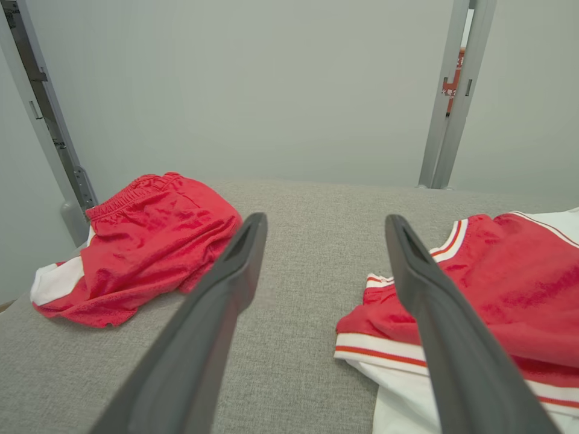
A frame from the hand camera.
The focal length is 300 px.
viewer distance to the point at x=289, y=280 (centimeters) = 27.2
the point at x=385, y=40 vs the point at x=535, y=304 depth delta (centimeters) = 35.5
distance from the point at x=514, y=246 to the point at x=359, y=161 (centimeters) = 48.7
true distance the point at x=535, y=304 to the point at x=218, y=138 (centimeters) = 71.1
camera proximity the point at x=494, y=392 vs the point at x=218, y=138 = point at x=494, y=392
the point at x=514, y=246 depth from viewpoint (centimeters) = 26.7
